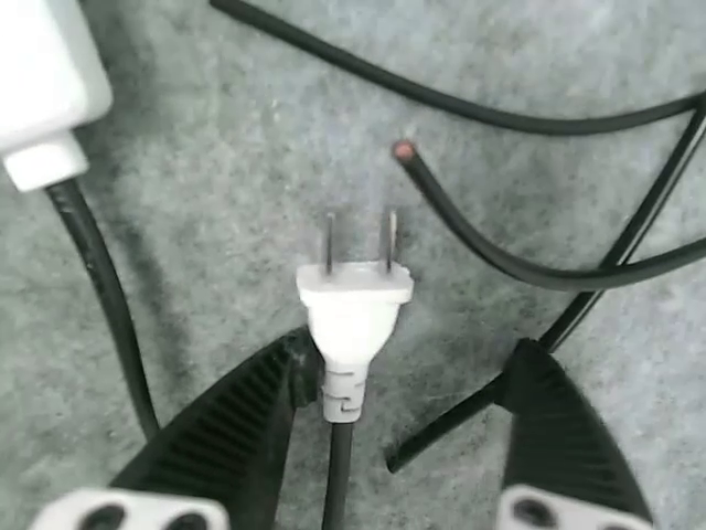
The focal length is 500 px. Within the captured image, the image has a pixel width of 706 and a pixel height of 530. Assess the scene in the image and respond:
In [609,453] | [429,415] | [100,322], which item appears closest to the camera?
[609,453]

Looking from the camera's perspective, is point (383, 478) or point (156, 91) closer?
point (156, 91)

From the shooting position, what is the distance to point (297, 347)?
0.11 metres

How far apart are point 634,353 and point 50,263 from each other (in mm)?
147

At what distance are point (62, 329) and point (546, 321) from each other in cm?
11.4

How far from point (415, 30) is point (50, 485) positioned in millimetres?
129

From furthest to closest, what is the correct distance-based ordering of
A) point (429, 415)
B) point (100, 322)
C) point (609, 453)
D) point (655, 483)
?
point (655, 483)
point (429, 415)
point (100, 322)
point (609, 453)

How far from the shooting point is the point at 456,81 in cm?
10.3

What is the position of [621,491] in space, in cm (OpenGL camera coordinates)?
(3.9, -3.5, -7.6)

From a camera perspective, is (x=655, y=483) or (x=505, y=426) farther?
(x=655, y=483)

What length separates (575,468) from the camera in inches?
3.22

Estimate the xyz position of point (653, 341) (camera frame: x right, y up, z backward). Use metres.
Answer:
(0.082, -0.022, -0.141)

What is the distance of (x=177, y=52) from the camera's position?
91 millimetres

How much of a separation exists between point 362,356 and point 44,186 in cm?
6.9

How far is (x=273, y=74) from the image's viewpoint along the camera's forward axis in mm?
95

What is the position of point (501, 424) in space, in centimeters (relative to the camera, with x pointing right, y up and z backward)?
(3.9, -4.5, -14.0)

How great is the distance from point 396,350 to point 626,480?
0.06 meters

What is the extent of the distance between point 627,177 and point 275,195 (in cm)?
8.3

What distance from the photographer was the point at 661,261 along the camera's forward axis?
4.72 inches

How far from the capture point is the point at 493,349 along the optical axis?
0.13 metres

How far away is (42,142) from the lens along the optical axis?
80 millimetres

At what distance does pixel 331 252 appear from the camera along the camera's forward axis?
111 millimetres
